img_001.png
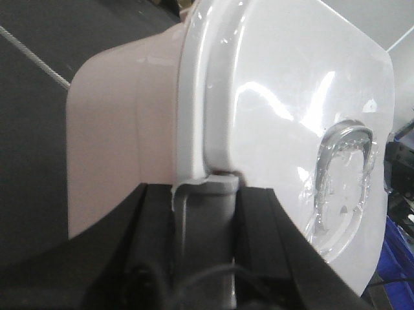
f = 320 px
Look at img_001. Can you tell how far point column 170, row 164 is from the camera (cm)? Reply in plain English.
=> Point column 170, row 164 lies at roughly 11.8 centimetres from the camera.
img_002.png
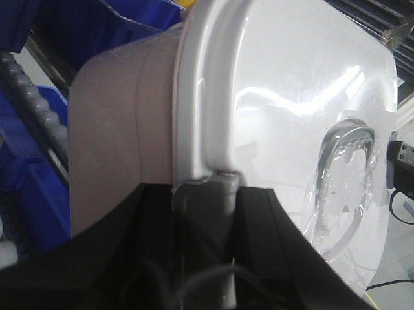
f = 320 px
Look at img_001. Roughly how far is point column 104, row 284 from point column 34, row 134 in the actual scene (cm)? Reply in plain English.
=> A straight line from point column 104, row 284 to point column 34, row 134 would be 41.2 centimetres long.
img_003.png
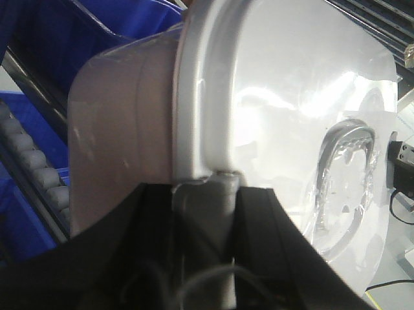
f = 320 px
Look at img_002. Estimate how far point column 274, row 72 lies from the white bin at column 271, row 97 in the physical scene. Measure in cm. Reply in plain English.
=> Going straight from the white bin at column 271, row 97 to point column 274, row 72 covers 1.0 centimetres.
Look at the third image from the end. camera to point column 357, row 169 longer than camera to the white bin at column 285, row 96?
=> yes
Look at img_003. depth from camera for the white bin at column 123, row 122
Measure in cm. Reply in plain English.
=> In camera coordinates, the white bin at column 123, row 122 has a depth of 13.4 centimetres.
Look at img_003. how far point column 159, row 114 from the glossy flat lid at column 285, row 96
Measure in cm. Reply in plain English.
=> Between point column 159, row 114 and the glossy flat lid at column 285, row 96, the distance is 5.4 centimetres.
